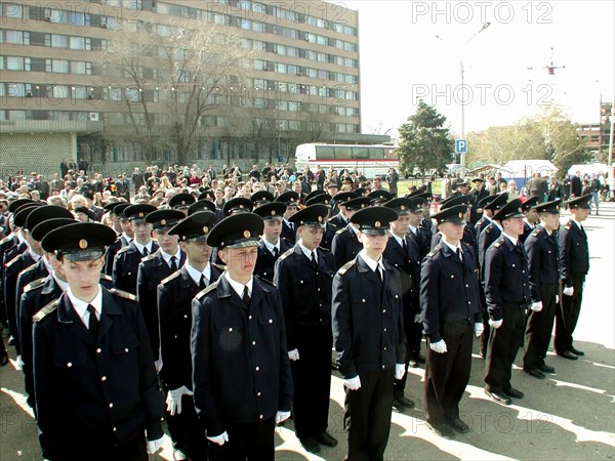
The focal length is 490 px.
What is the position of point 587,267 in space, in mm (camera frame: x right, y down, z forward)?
(4116, 549, 7219)

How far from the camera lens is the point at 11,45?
52656 millimetres

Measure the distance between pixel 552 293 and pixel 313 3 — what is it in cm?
8070

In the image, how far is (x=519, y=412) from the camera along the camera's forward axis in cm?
548

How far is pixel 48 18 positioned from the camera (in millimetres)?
53812

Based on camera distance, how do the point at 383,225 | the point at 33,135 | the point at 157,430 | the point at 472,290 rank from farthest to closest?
the point at 33,135, the point at 472,290, the point at 383,225, the point at 157,430

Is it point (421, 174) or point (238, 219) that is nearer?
point (238, 219)

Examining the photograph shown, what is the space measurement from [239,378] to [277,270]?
176cm

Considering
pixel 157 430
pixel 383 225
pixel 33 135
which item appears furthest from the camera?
pixel 33 135

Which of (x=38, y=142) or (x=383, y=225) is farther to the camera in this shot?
(x=38, y=142)

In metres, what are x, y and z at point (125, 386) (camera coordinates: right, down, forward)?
(-1.13, 0.97, 3.06)

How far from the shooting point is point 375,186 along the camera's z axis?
51.5 feet

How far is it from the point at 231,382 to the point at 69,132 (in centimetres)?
5552

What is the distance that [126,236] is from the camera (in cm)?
716

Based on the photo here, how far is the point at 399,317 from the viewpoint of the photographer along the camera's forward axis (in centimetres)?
444

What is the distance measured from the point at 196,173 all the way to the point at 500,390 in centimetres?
2557

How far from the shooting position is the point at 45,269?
502 centimetres

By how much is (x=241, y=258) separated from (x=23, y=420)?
3.77 meters

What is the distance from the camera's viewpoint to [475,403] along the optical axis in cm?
574

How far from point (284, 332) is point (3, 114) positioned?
59.5 meters

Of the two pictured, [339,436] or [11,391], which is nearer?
[339,436]

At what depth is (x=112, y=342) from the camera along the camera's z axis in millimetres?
3037

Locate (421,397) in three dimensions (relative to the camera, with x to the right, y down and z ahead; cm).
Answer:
(136, 200, 587)
